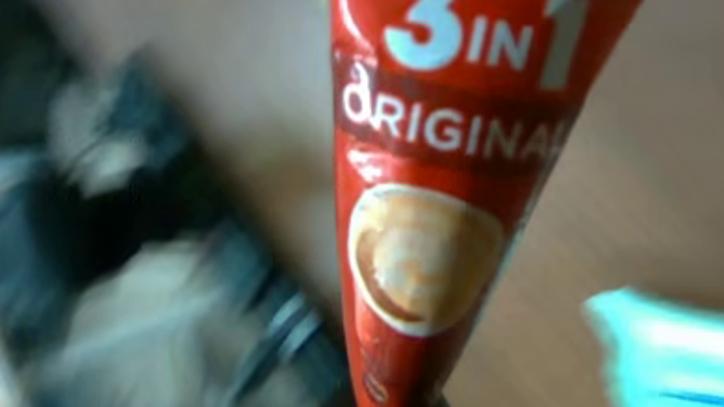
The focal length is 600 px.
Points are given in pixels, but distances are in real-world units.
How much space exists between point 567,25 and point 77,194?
1.331 feet

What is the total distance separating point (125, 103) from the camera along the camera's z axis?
0.511 metres

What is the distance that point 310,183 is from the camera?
400mm

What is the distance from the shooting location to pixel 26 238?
36.3 cm

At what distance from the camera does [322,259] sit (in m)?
0.415

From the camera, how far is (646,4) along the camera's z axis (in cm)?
22.2

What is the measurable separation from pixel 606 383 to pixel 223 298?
27.9cm

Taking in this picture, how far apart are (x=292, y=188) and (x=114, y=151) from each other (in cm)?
20.1

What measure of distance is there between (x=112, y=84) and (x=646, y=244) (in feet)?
1.478

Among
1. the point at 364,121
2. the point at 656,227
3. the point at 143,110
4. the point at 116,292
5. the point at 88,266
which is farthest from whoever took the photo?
the point at 143,110

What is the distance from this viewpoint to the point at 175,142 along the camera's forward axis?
485mm

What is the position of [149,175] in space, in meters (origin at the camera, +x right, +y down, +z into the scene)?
(-0.164, -0.022, 0.471)

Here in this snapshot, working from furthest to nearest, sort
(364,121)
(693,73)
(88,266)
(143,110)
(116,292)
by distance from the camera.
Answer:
(143,110) → (116,292) → (88,266) → (693,73) → (364,121)

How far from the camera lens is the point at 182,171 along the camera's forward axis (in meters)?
0.468

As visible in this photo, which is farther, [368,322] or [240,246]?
[240,246]

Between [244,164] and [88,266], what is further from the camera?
[244,164]

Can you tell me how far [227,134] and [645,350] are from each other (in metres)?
0.328

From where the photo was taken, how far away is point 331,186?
38.6cm

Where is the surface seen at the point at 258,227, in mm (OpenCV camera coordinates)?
(-77, 18, 459)

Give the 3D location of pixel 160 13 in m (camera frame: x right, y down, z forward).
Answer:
(-0.161, -0.152, 0.482)

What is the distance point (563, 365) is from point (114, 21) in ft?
1.549

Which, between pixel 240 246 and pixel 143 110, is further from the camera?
pixel 143 110

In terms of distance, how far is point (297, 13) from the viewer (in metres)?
0.363
